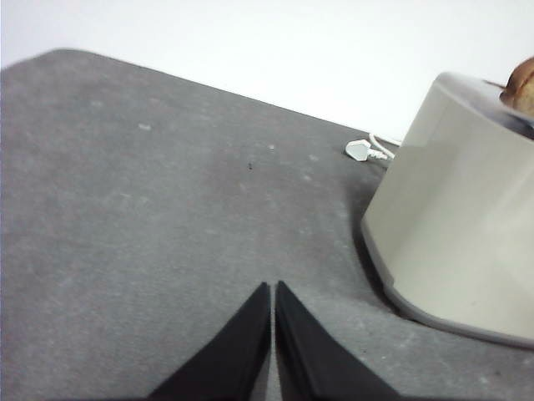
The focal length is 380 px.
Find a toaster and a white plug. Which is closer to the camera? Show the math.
Toaster: at (454, 210), depth ≈ 27.4 cm
White plug: at (358, 149), depth ≈ 61.5 cm
Compare the depths: 27.4 < 61.5
Closer to the camera: toaster
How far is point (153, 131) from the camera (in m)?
0.490
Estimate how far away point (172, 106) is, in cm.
57.8
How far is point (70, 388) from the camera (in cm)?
20.5
